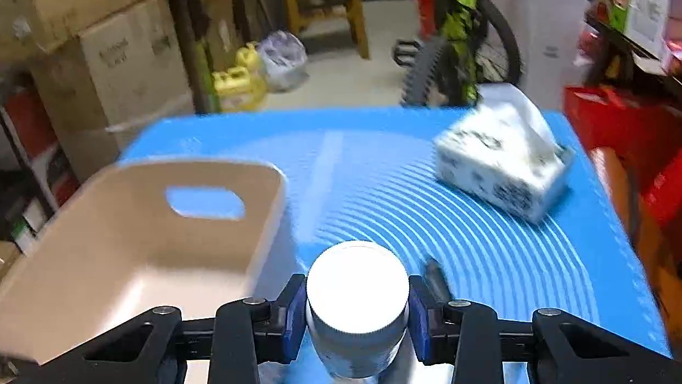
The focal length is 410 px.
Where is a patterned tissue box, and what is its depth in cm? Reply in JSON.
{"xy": [507, 161], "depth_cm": 39.4}
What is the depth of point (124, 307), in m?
0.349
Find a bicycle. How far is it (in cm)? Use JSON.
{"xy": [449, 42], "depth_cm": 78.6}
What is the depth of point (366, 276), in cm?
11.9
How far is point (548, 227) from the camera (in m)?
0.392
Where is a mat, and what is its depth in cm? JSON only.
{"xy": [498, 244], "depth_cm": 38.4}
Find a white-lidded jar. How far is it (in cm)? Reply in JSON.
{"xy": [358, 299], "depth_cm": 11.5}
